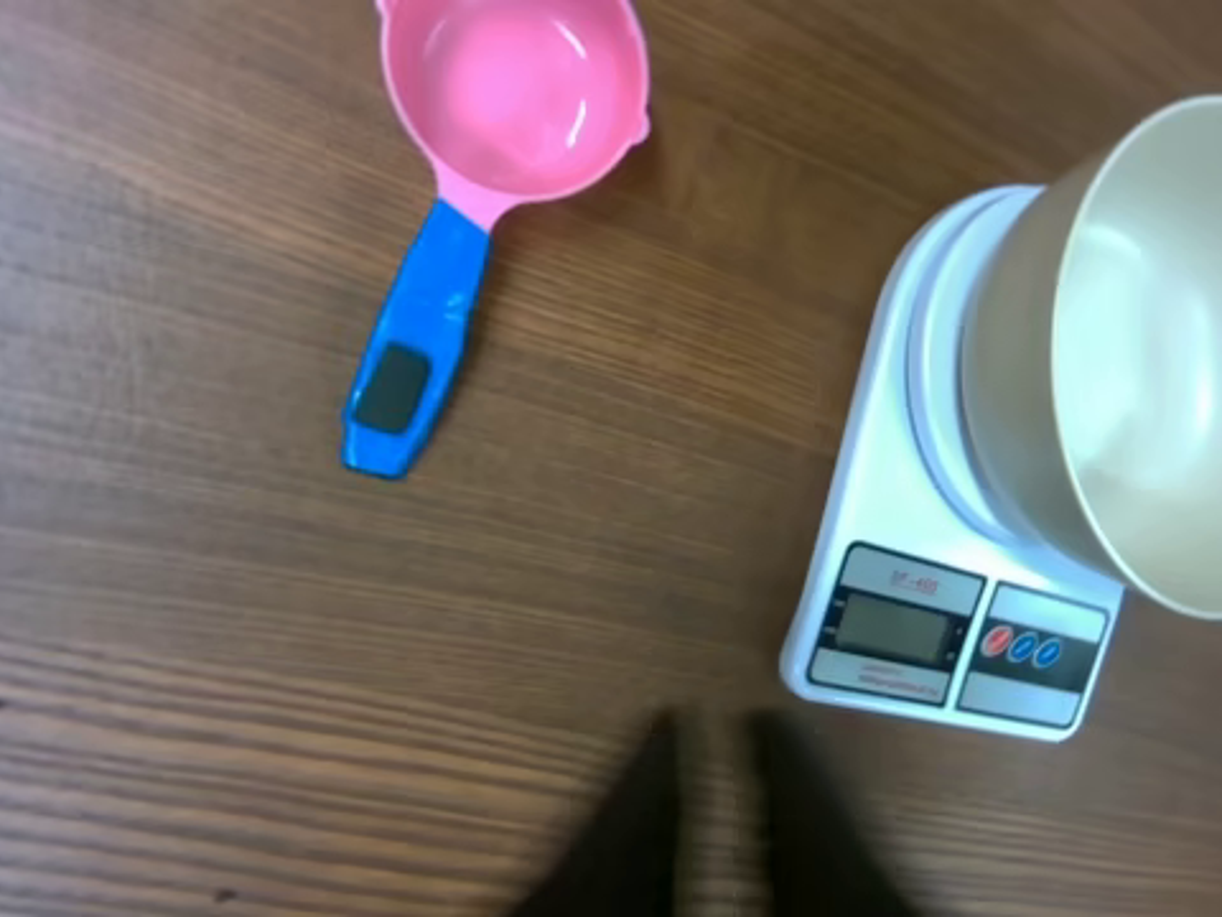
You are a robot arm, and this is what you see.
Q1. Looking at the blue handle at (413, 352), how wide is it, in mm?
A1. 25 millimetres

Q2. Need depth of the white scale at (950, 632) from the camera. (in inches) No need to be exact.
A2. 13 inches

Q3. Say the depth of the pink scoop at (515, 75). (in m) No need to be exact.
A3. 0.26 metres

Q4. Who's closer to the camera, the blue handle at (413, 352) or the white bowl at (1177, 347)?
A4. The blue handle

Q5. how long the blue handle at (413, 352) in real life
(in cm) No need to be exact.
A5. 8 centimetres

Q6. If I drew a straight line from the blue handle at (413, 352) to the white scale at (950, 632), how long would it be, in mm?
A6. 221 millimetres

